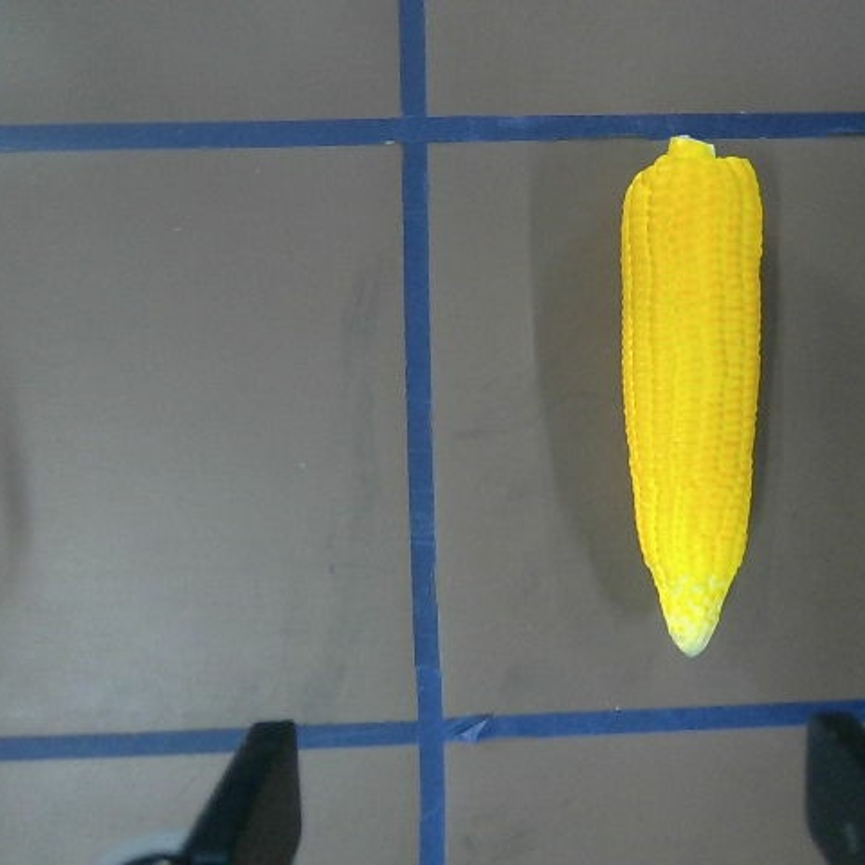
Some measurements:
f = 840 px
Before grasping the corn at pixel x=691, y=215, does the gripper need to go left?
nope
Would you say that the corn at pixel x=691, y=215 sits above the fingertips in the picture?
yep
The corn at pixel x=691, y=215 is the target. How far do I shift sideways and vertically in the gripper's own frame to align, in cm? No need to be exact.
right: 6 / up: 12
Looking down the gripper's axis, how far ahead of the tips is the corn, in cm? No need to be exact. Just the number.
14
